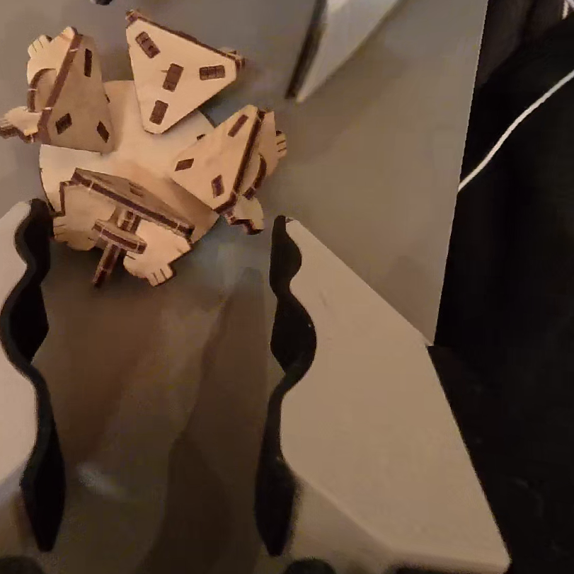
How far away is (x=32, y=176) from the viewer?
143 mm

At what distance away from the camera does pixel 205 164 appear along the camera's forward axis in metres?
0.137

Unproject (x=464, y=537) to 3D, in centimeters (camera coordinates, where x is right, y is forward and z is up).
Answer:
(1.8, 7.0, -2.8)

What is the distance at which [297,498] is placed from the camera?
7.3 cm

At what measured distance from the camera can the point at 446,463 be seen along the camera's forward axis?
79mm

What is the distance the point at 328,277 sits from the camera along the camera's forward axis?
0.366 feet

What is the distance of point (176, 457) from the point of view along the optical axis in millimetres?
144

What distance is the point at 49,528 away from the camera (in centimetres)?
7.0

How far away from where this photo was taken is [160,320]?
5.91 inches

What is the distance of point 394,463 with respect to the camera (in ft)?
0.253
